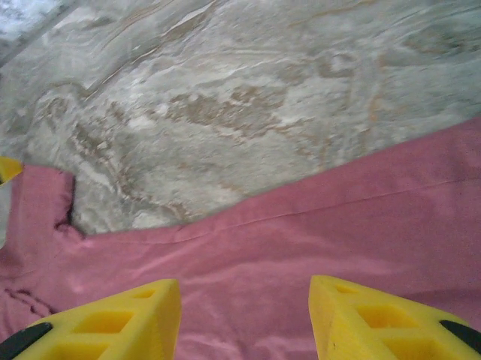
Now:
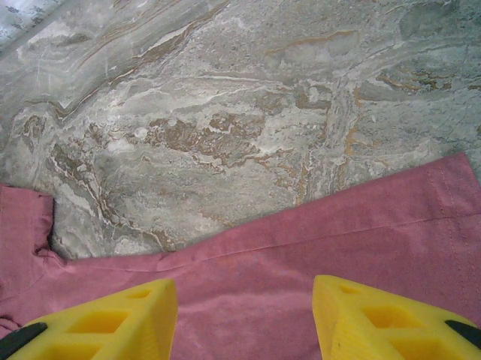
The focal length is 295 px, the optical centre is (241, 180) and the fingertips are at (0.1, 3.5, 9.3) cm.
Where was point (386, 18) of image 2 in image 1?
out of view
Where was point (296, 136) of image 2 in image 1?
[318, 105]
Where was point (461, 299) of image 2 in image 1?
out of view
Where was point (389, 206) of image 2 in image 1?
[413, 170]
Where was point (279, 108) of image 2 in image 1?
[301, 79]
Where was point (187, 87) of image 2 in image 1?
[209, 62]
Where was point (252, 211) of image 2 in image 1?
[273, 180]
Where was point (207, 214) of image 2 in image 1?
[227, 185]
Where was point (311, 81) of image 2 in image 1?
[334, 51]
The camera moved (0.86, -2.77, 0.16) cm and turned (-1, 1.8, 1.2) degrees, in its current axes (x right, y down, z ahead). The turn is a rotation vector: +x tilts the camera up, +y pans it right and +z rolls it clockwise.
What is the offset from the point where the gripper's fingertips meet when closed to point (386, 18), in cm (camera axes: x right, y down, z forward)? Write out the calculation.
Match in image 1: out of view, so can't triangulate
Depth: about 18.8 cm
Right of the camera: about 9.4 cm
Down from the camera: about -10.5 cm
From the fingertips = (right, down, depth) - fingertips = (9.4, -10.5, 18.8) - (0.1, 3.5, 9.3) = (9.3, -14.0, 9.5) cm
Would the fingertips close on that exact spot? no
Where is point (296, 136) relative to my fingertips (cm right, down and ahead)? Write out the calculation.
Match in image 1: (318, 105)
Lens distortion: small
Corrected for the turn = (318, 105) rotated by (1, -1.8, -1.2) degrees = (307, 99)
Parallax in y = 99 - 136 = -37 px
Pixels from centre = 99 - 180 = -81 px
Depth = (focal length * move down - pixels from centre * move ahead) / parallax = (295 * (-2.77) - (-81) * 0.16) / (-37) = (-817.15 - (-12.96)) / (-37) = -804.19 / (-37) = 21.7 cm
Right of the camera = (x - centre x) * depth / focal length = (296 - 241) * 21.7 / 295 = 4.0 cm
Down from the camera = (y - centre y) * depth / focal length = (136 - 180) * 21.7 / 295 = -3.2 cm
From the fingertips = (right, down, depth) - fingertips = (4.0, -3.2, 21.7) - (0.1, 3.5, 9.3) = (3.9, -6.7, 12.4) cm
Would the fingertips close on that exact spot? no
